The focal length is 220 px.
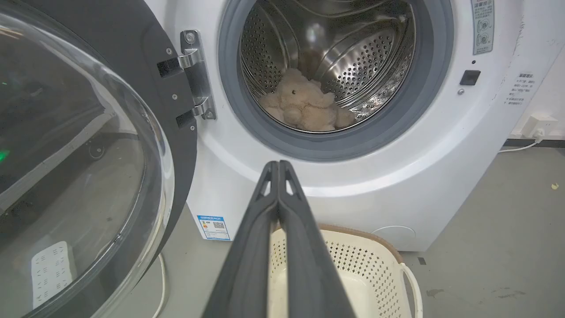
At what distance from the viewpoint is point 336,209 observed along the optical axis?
0.469 m

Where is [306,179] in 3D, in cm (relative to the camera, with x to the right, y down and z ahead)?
(5.8, 5.7, 45.1)

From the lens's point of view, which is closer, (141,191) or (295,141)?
(141,191)

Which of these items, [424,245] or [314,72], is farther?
[314,72]

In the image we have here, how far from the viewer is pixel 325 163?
1.388ft

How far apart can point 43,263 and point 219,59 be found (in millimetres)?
327

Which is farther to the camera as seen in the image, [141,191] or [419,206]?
[419,206]

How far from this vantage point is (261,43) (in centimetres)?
63.9

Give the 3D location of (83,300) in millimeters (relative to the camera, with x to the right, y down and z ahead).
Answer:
(-215, 163, 226)

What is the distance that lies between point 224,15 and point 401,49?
56.1cm

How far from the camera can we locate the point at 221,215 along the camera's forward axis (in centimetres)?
52.5

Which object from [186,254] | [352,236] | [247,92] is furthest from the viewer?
[186,254]

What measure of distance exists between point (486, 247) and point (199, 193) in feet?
2.597

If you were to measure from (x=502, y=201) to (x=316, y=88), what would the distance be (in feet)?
2.492

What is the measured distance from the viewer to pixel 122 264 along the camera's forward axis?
242 millimetres

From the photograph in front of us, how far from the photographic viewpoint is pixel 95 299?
0.225 m

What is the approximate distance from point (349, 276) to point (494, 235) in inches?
18.77

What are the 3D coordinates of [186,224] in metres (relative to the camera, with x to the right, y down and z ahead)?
(-0.288, 0.224, 0.671)

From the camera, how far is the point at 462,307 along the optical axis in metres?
0.466

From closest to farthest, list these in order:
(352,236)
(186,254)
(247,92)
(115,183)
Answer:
1. (115,183)
2. (247,92)
3. (352,236)
4. (186,254)

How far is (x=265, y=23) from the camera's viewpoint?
61.1cm

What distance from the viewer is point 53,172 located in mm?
208

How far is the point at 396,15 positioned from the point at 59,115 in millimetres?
747
